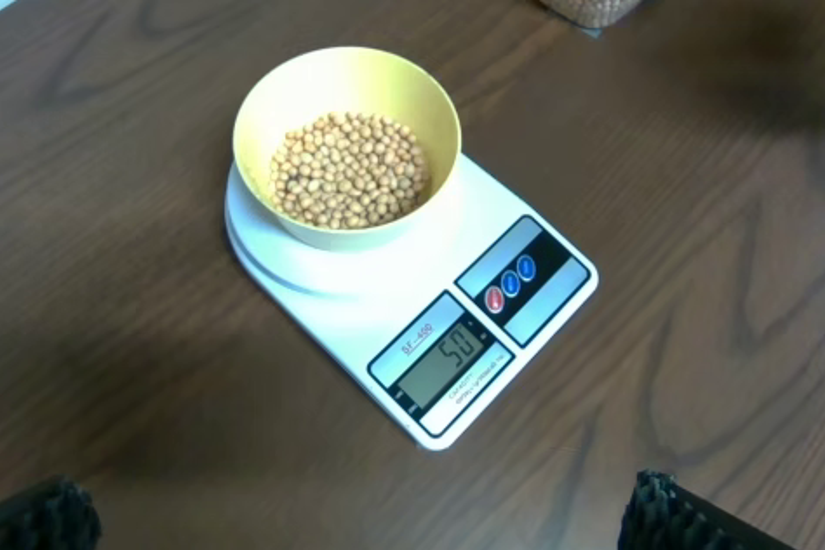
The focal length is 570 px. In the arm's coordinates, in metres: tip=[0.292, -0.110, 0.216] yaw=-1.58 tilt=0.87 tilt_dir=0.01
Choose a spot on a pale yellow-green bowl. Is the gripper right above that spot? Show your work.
Pale yellow-green bowl: at (336, 79)
Spot straight below the gripper: (369, 545)
Error right in the picture ≈ -0.019 m
Error up in the picture ≈ 0.248 m
Picture right, in the arm's axes = (cos(yaw), sin(yaw)) = (cos(-1.58), sin(-1.58)) = (-0.009, -1.000)
Picture up, in the arm's axes = (-sin(yaw), cos(yaw)) = (1.000, -0.009)
Move = error right × picture right + error up × picture up = -0.019 × (-0.009, -1.000) + 0.248 × (1.000, -0.009) = (0.248, 0.017) m
Goal = tip + move = (0.292, -0.110) + (0.248, 0.017) = (0.540, -0.093) m
Distance to move = √(0.248² + 0.017²) = 0.249 m
Lined up (within 0.02 m)? 0.249 ≥ 0.02, so no
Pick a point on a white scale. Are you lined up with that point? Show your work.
White scale: at (434, 310)
Spot straight below the gripper: (369, 545)
Error right in the picture ≈ 0.037 m
Error up in the picture ≈ 0.124 m
Picture right, in the arm's axes = (cos(yaw), sin(yaw)) = (cos(-1.58), sin(-1.58)) = (-0.009, -1.000)
Picture up, in the arm's axes = (-sin(yaw), cos(yaw)) = (1.000, -0.009)
Move = error right × picture right + error up × picture up = 0.037 × (-0.009, -1.000) + 0.124 × (1.000, -0.009) = (0.124, -0.038) m
Goal = tip + move = (0.292, -0.110) + (0.124, -0.038) = (0.416, -0.148) m
Distance to move = √(0.124² + (-0.038)²) = 0.130 m
Lined up (within 0.02 m)? 0.130 ≥ 0.02, so no
